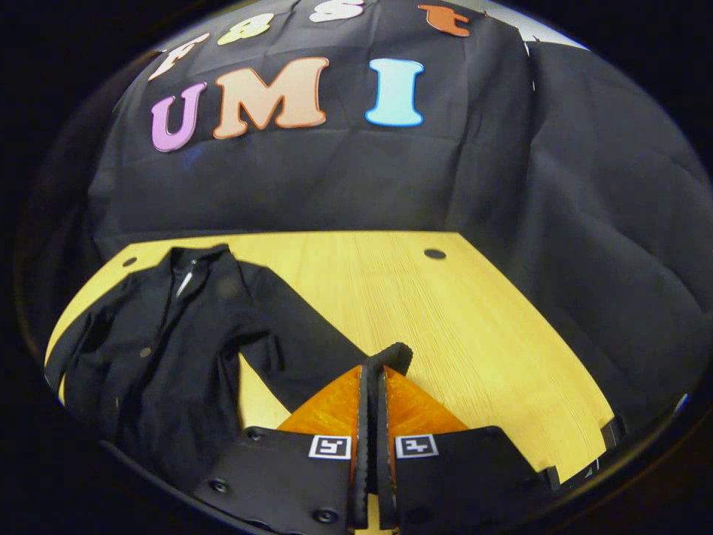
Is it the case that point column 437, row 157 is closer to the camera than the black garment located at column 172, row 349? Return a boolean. False
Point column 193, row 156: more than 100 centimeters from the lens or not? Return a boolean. False
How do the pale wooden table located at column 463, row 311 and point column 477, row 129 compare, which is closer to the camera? The pale wooden table located at column 463, row 311
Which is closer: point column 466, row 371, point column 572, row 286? Point column 466, row 371
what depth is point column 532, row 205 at 62.2 centimeters
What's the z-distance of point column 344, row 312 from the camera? 34.6 centimeters
